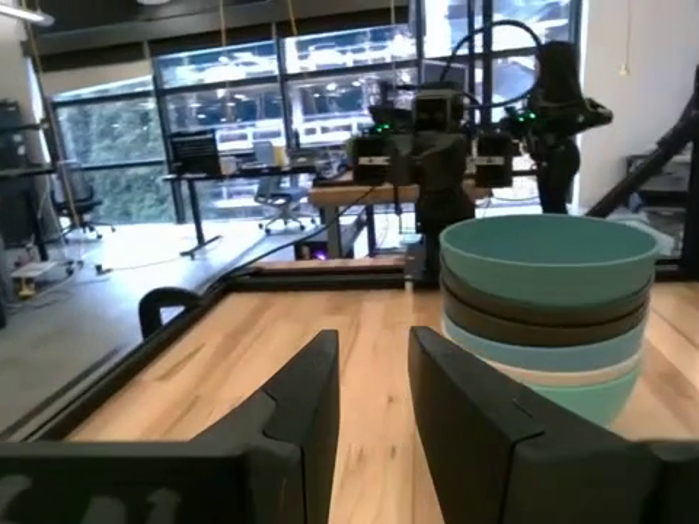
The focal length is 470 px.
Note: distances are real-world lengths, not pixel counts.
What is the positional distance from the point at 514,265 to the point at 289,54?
4627 millimetres

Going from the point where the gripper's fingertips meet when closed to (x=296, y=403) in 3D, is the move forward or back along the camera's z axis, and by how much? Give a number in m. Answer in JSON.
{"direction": "back", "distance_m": 0.042}

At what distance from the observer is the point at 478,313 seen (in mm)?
335

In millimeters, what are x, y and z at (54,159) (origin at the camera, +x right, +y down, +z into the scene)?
(-2685, -935, 4153)

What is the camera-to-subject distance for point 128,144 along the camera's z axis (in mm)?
4894

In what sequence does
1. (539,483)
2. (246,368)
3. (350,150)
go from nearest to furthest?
(539,483) < (246,368) < (350,150)

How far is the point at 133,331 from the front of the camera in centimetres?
287.8

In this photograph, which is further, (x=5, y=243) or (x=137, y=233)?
(x=137, y=233)

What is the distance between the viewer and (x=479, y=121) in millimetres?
610

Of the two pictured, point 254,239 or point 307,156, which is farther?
point 254,239

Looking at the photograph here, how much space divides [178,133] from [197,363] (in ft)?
13.96

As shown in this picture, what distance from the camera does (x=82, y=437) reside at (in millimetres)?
429

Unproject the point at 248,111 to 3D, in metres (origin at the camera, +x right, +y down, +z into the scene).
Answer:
(-1.005, -1.491, 4.636)

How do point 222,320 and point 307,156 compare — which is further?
point 307,156

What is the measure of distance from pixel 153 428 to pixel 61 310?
350.4 centimetres

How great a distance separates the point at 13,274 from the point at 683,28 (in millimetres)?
5752

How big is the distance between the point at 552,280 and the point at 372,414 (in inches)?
8.60

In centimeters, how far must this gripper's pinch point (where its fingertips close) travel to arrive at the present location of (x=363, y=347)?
47.4

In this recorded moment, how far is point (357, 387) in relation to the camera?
48.6 cm

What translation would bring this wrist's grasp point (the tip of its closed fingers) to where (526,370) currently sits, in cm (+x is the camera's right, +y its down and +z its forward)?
(11.4, 5.3, 21.3)

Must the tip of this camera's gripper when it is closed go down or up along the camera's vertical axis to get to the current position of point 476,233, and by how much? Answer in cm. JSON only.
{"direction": "up", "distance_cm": 4.5}

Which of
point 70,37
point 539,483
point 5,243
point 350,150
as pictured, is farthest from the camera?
point 70,37

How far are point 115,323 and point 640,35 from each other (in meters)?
4.56

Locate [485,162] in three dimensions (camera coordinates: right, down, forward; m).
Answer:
(0.157, -0.116, 0.556)

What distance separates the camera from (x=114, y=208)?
16.852ft

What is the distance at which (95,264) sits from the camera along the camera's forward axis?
4475 mm

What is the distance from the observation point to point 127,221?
16.961 ft
